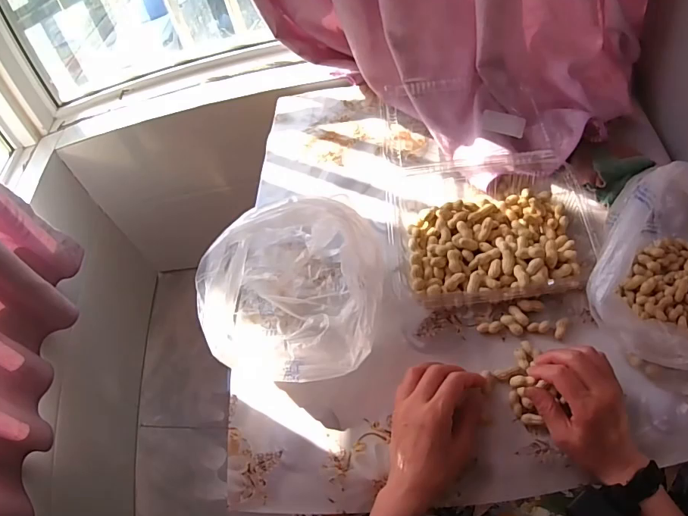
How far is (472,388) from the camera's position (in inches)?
16.44

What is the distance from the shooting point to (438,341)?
47.8 cm

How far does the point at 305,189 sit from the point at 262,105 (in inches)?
12.11

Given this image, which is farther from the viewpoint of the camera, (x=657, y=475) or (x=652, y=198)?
(x=652, y=198)

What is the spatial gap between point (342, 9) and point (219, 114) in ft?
1.177

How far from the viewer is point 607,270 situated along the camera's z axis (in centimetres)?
38.6

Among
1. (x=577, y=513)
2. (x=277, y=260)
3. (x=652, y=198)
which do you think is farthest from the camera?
(x=277, y=260)

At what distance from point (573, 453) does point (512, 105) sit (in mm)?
470

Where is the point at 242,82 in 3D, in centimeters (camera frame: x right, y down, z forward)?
(-20.6, -33.3, 83.7)

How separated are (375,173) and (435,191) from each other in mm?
91

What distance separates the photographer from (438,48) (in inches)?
23.80

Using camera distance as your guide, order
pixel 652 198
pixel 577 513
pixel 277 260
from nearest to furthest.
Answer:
pixel 577 513
pixel 652 198
pixel 277 260

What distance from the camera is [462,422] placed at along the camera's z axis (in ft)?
1.297

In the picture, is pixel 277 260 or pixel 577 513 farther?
pixel 277 260

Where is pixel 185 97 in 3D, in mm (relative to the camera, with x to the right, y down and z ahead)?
(-316, -303, 826)

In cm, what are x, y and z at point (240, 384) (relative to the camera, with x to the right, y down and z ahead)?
(-11.9, 13.9, 49.7)

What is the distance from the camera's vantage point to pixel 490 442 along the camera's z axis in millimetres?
408

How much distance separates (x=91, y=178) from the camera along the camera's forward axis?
96.4 cm

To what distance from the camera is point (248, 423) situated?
0.474m

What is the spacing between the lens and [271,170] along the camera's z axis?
2.198 ft

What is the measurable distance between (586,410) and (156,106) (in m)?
0.874

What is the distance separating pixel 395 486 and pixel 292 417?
139mm
